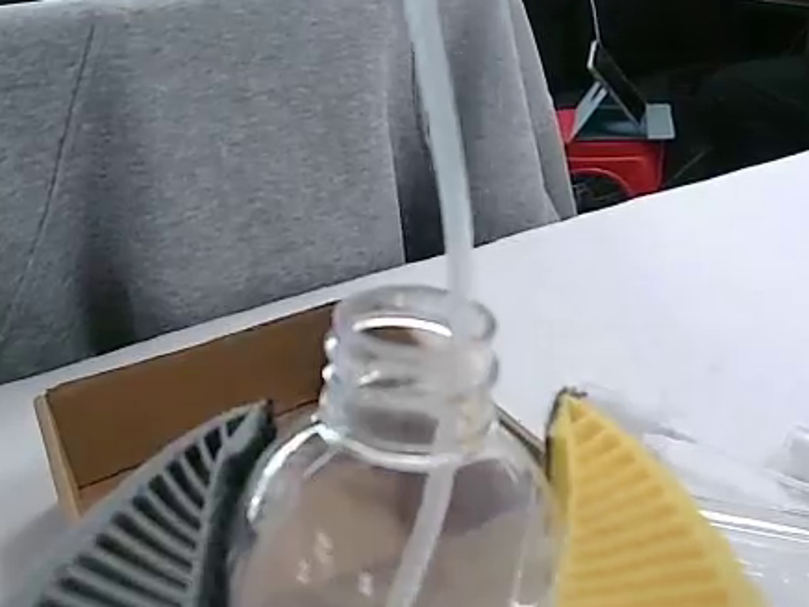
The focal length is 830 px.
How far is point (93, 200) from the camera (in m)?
0.487
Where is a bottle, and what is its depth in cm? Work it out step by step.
Position in the image: (332, 500)
Edges: (247, 495), (548, 495)
Apparent size = 548 - 247 = 301 px
Physical size ≈ 4.2 cm
Depth = focal length * physical size / apparent size = 830 * 4.2 / 301 = 11.6 cm
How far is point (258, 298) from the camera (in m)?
0.520
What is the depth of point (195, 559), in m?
0.096
